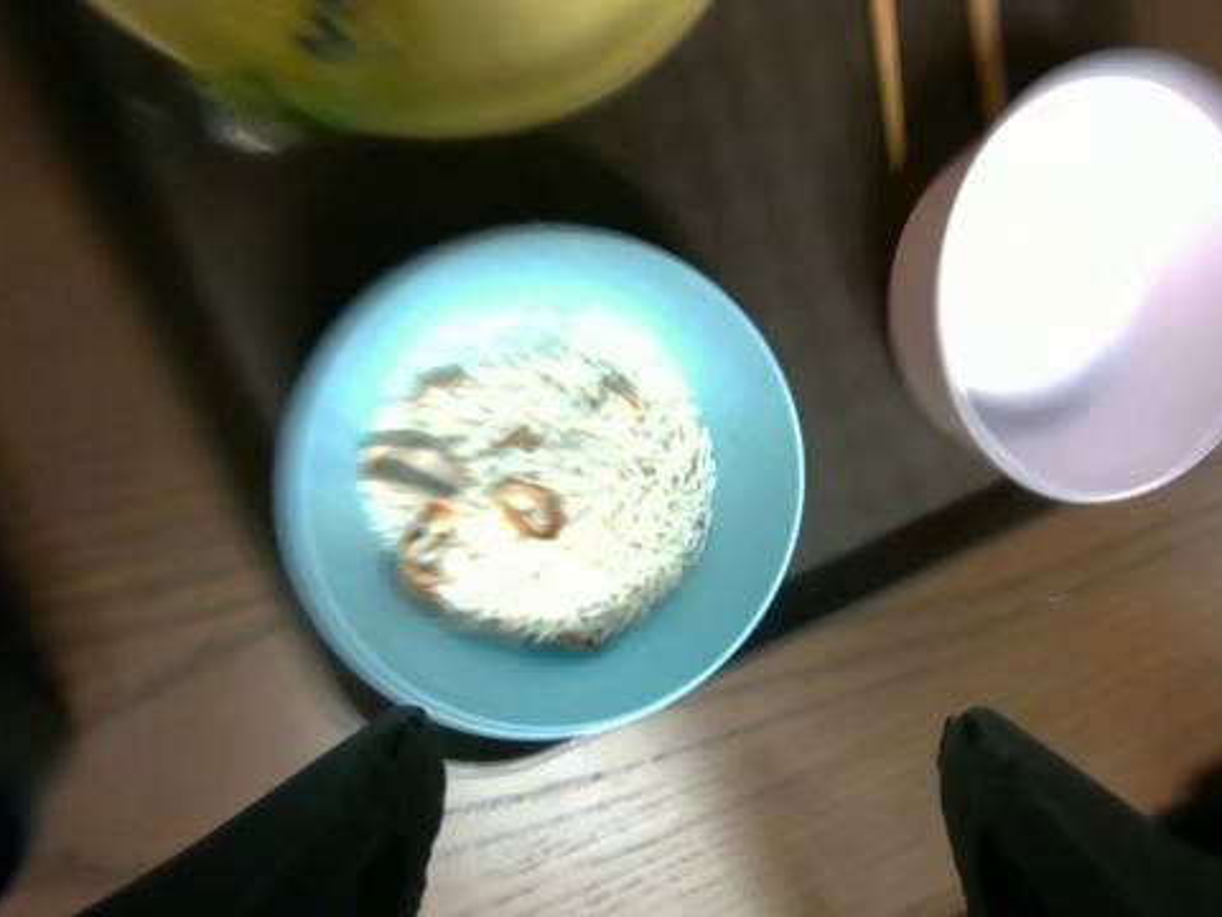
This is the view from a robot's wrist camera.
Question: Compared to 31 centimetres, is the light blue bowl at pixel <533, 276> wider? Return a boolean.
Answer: false

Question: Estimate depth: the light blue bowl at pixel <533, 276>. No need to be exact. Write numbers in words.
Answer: twenty-two centimetres

